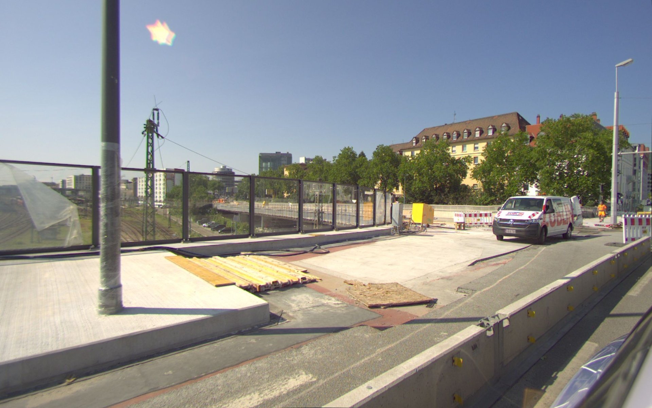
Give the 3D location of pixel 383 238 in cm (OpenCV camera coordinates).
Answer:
(245, 147, 1336)

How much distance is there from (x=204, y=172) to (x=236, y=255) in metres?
2.46

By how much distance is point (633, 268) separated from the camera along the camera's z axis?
7588mm

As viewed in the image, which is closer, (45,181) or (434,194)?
(45,181)

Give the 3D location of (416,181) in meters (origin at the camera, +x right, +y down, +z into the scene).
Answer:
(21.65, -4.16, 76.99)

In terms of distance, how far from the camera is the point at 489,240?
14.3 meters

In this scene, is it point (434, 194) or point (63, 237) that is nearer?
point (434, 194)

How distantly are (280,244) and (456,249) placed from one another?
5.88m

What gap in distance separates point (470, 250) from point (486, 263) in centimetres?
227

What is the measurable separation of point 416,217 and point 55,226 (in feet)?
51.1

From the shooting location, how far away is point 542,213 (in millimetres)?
13636

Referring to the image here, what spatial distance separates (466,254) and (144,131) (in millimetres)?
17971

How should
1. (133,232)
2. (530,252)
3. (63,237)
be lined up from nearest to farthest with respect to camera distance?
(133,232) → (530,252) → (63,237)

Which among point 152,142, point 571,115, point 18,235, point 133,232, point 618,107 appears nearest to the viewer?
point 18,235

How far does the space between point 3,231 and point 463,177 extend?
79.7m

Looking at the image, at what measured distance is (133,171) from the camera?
27.0 ft

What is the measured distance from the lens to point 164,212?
28.3 feet

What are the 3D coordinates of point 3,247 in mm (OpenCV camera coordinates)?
(-6266, 900, 6633)

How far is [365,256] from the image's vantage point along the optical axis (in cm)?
920

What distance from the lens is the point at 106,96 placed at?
3831 millimetres

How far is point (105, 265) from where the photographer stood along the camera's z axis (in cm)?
612

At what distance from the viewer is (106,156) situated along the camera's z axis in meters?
3.81
